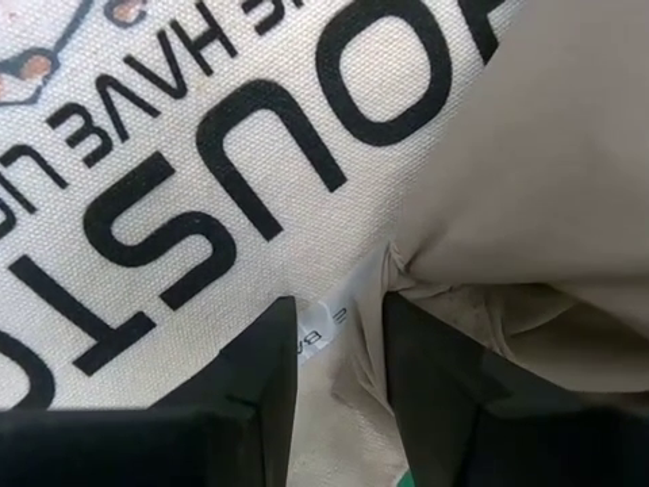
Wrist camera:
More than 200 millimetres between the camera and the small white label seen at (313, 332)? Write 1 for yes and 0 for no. 0
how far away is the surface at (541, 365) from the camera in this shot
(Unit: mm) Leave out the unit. 120
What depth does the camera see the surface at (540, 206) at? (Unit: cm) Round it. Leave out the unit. 10
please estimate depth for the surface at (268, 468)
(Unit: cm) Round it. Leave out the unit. 6
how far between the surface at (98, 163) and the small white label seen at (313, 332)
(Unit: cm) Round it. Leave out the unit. 6
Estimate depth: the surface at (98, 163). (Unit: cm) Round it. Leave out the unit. 9
